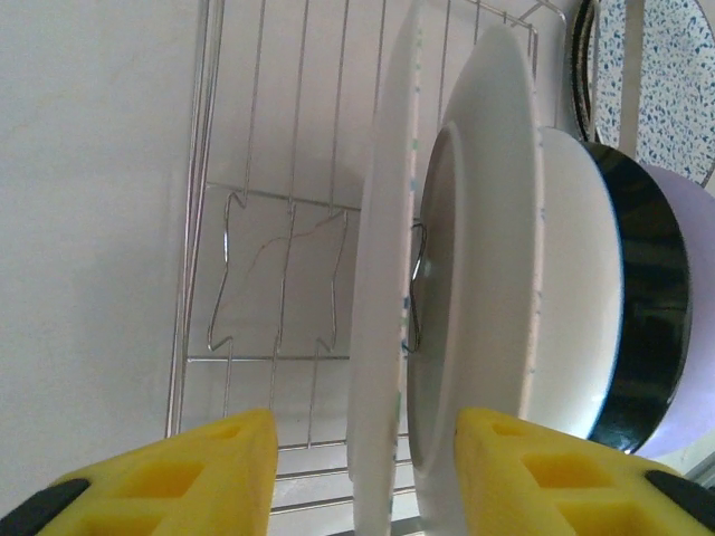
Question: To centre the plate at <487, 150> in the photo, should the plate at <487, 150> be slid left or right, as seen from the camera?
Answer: Left

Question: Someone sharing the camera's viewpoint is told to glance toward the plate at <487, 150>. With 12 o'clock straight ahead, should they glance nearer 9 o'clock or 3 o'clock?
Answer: 3 o'clock

